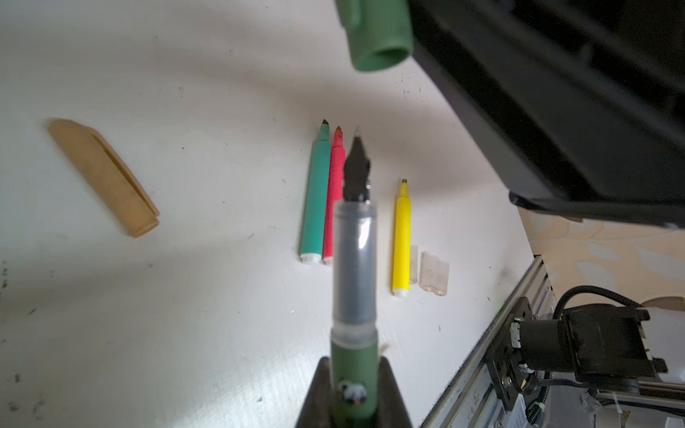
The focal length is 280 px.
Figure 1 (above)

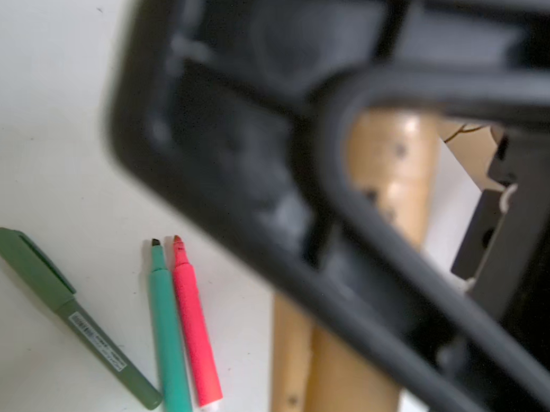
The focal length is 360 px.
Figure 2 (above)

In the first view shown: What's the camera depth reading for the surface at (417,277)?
279 mm
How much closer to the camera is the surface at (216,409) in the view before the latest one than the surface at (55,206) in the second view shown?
124 mm
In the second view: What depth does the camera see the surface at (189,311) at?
257 mm
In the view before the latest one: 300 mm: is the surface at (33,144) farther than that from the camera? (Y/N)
N
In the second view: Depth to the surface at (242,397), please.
251 mm
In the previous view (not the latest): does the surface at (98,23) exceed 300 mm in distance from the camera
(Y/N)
N
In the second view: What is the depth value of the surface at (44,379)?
218 mm
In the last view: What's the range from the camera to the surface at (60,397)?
216 mm
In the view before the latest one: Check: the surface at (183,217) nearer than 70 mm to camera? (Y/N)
N
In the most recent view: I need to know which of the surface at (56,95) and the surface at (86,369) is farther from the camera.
The surface at (56,95)
